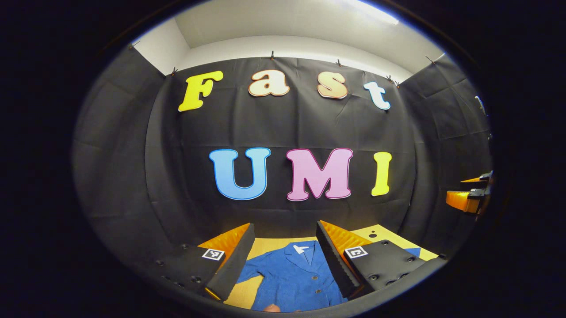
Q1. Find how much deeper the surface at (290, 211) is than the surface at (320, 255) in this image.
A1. Approximately 23.7 centimeters.

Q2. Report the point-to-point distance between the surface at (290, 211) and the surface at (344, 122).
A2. Approximately 65.5 centimeters.

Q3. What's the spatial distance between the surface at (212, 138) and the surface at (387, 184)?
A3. Approximately 113.3 centimeters.

